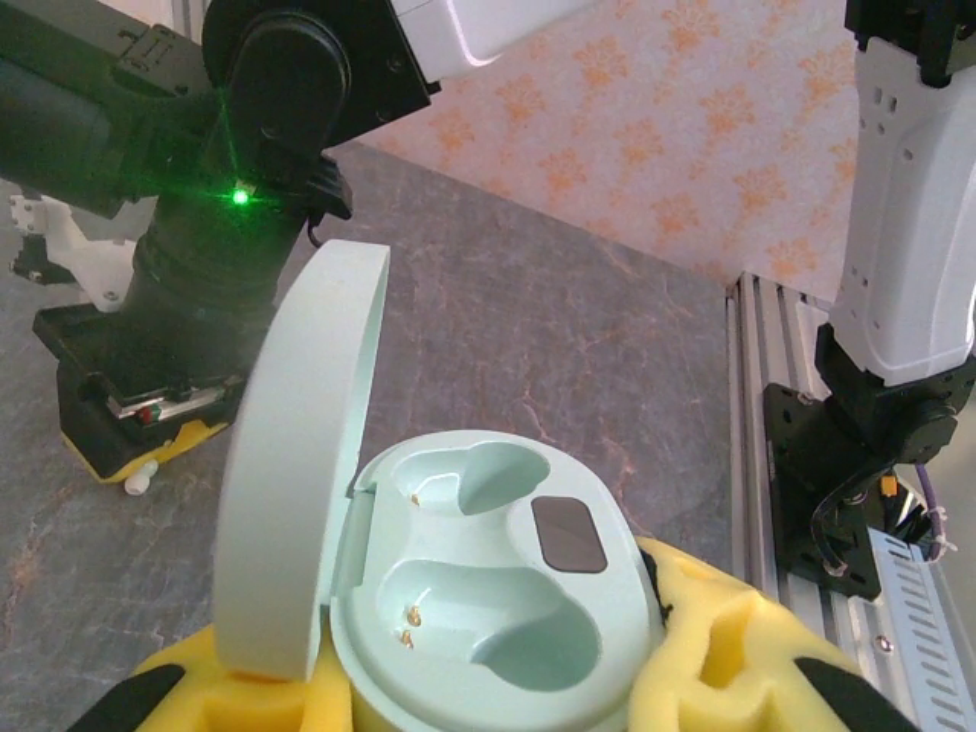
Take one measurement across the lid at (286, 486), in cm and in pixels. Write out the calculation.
Physical span ≈ 5.0 cm
Endpoints: (247, 671), (339, 240)
Span in pixels = √((339 − 247)² + (671 − 240)²) = 441 px
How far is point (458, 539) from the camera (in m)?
0.08
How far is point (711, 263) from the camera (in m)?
0.72
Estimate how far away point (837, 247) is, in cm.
66.6
